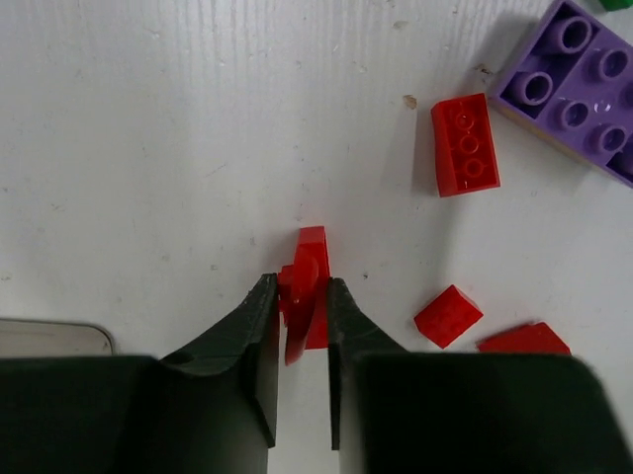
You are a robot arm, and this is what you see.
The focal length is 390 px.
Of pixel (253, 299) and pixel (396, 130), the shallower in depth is pixel (253, 299).
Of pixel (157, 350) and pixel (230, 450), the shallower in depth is pixel (230, 450).
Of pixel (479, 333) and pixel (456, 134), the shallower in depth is pixel (456, 134).
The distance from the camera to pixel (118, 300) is 6.4 inches.
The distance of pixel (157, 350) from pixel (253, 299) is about 3.3 inches.
